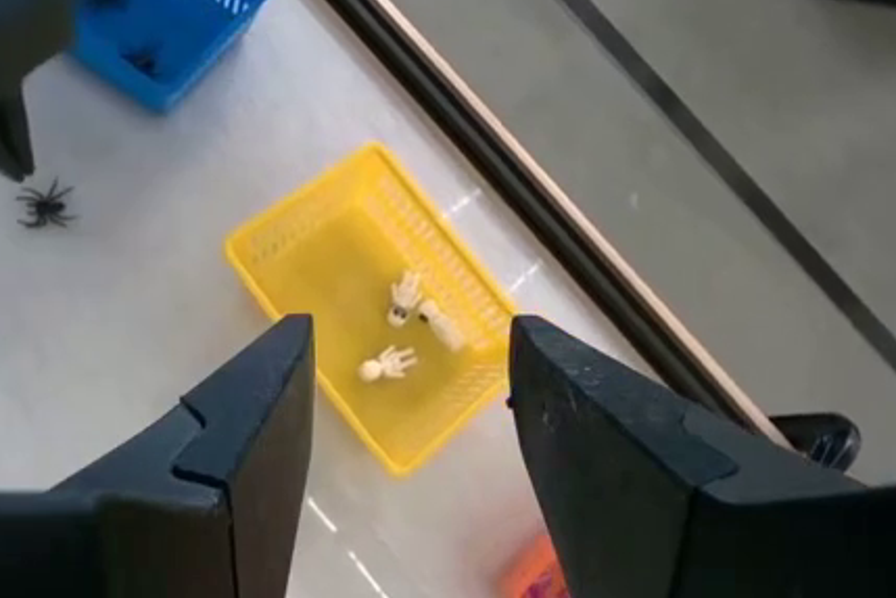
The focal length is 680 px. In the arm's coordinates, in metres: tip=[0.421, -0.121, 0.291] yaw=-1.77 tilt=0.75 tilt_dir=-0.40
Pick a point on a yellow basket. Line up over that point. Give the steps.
Yellow basket: pixel (372, 314)
Going straight down, the gripper lands at: (285, 461)
Gap right in the image: about 0.050 m
Gap up in the image: about 0.086 m
Image right, in the arm's axes = (cos(yaw), sin(yaw)) = (cos(-1.77), sin(-1.77)) = (-0.198, -0.980)
Image up, in the arm's axes = (-sin(yaw), cos(yaw)) = (0.980, -0.198)
Move = gap right * image right + gap up * image up = 0.050 * (-0.198, -0.980) + 0.086 * (0.980, -0.198) = (0.074, -0.066) m
Goal = tip + move = (0.421, -0.121) + (0.074, -0.066) = (0.495, -0.187) m
Distance to move = sqrt(0.074^2 + (-0.066)^2) = 0.099 m
Lined up already (within 0.02 m)? 0.099 >= 0.02, so no
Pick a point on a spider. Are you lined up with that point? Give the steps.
Spider: pixel (44, 205)
Going straight down, the gripper lands at: (285, 461)
Gap right in the image: about -0.146 m
Gap up in the image: about 0.138 m
Image right, in the arm's axes = (cos(yaw), sin(yaw)) = (cos(-1.77), sin(-1.77)) = (-0.198, -0.980)
Image up, in the arm's axes = (-sin(yaw), cos(yaw)) = (0.980, -0.198)
Move = gap right * image right + gap up * image up = -0.146 * (-0.198, -0.980) + 0.138 * (0.980, -0.198) = (0.164, 0.116) m
Goal = tip + move = (0.421, -0.121) + (0.164, 0.116) = (0.585, -0.005) m
Distance to move = sqrt(0.164^2 + 0.116^2) = 0.201 m
Lined up (within 0.02 m)? 0.201 >= 0.02, so no
